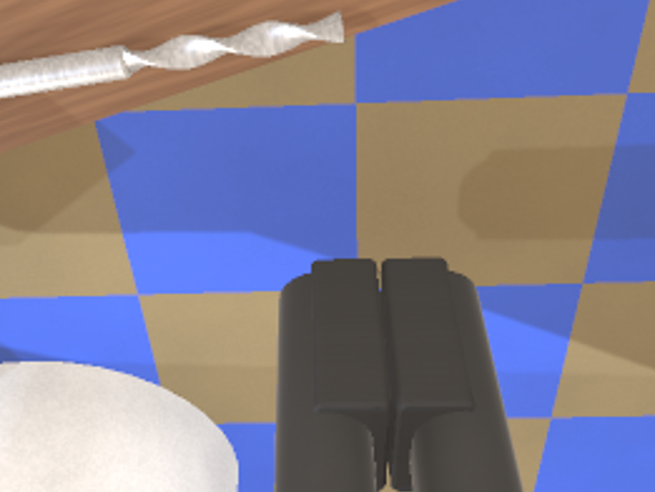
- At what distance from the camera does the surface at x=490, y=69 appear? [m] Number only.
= 0.131
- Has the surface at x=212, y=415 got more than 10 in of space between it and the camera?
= No
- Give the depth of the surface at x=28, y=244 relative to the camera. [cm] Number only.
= 15.6
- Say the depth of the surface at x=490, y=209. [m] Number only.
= 0.151
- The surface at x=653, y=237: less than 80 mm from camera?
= No
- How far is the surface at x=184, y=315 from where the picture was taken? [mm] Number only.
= 170
